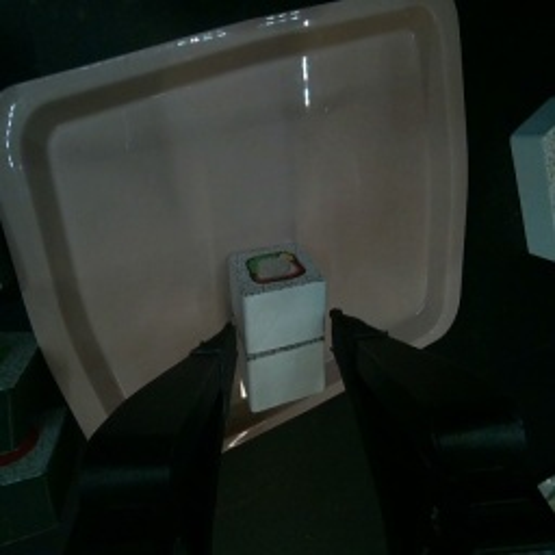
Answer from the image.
**The point at x=115, y=499 closer than 0.1m to the lens?**
yes

**Give the depth of the point at x=452, y=430 relative to the camera.**
approximately 0.072m

**what depth is the point at x=486, y=432 at**
approximately 0.072m

